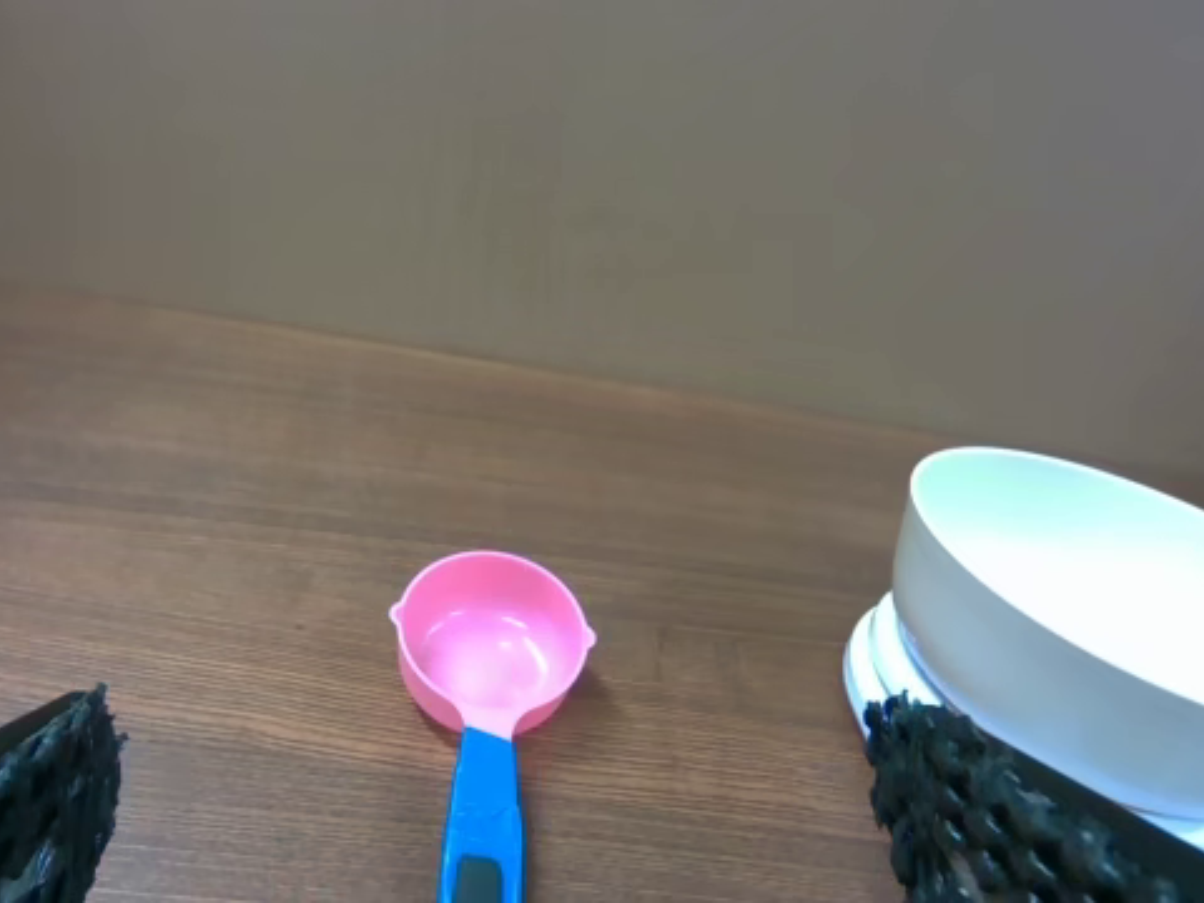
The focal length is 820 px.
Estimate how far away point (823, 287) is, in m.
0.592
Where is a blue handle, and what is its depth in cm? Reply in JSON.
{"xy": [480, 864], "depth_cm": 24.6}
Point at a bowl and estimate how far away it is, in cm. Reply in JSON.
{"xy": [1104, 613], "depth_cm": 36.4}
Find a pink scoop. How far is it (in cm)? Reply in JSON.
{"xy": [497, 638], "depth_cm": 34.4}
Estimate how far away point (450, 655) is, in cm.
33.4
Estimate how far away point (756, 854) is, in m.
0.285
